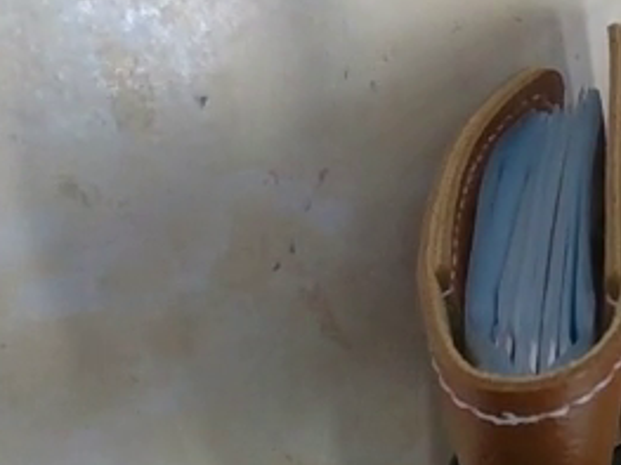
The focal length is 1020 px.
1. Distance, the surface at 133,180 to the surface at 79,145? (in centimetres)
0.7 centimetres
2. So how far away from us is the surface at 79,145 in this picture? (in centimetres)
11.7 centimetres
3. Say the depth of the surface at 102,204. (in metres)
0.120 metres
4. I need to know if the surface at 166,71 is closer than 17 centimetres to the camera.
Yes
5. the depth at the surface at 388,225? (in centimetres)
14.1 centimetres
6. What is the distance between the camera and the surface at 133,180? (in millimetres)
121 millimetres
